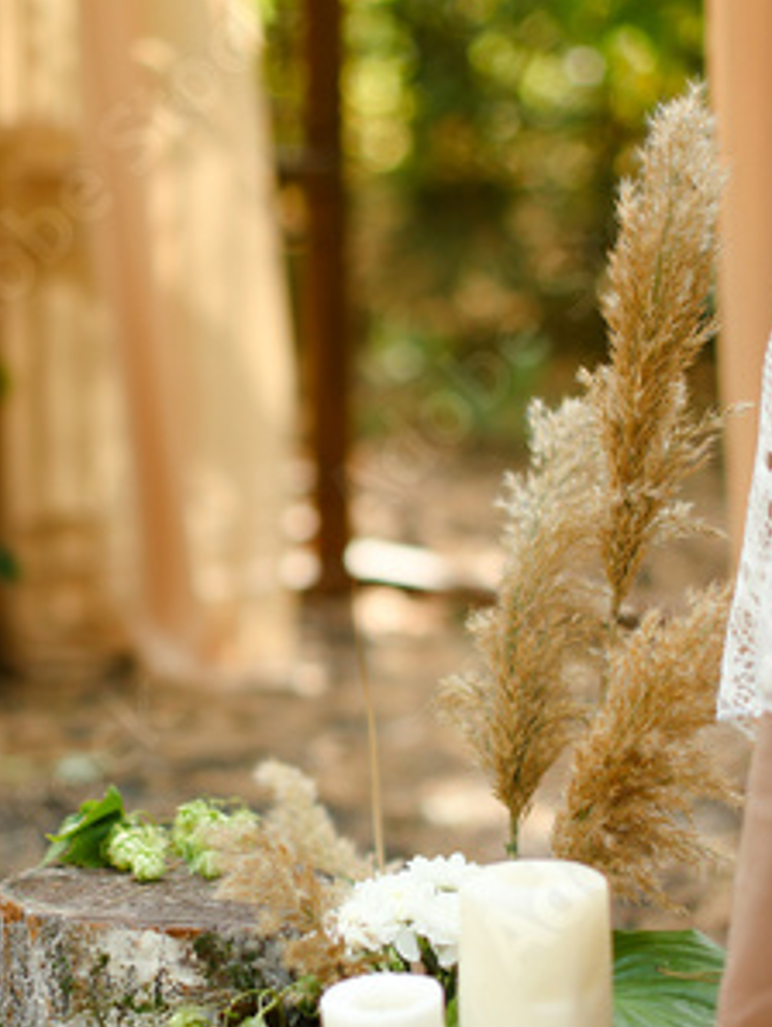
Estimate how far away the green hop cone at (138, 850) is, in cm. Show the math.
Opposite edges: (106, 850), (169, 850)
Real size ≈ 5.2 cm
Size in pixels = 169 − 106 = 63 px
Focal length ≈ 1680 px
Distance from the camera = focal length × real size / size in pixels = 1680 × 5.2 / 63 = 138.7 cm
